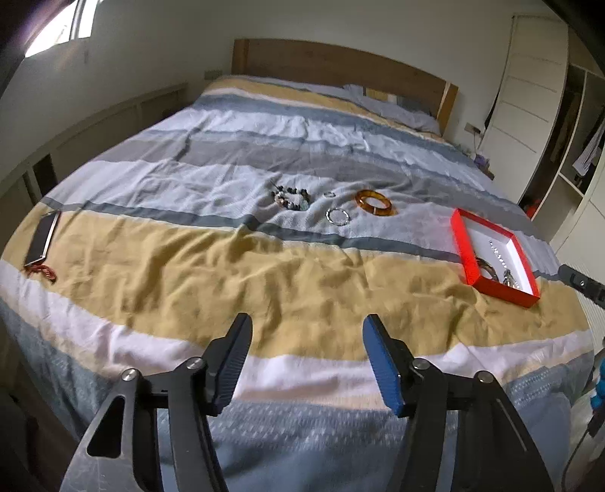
Prompt: Is pixel 303,120 further back in the scene than pixel 349,455? Answer yes or no.
Response: Yes.

Prompt: Let me know the depth of pixel 257,199. (in mm)
Response: 377 millimeters.

Prompt: Pixel 324,412 and pixel 213,357: which is further from the camera?
Response: Pixel 324,412.

Prompt: between pixel 114,252 and pixel 463,176 which is further from camera
Response: Pixel 463,176.

Prompt: Between pixel 463,176 and pixel 257,199, how far is it (mm)?
Response: 860 millimeters.

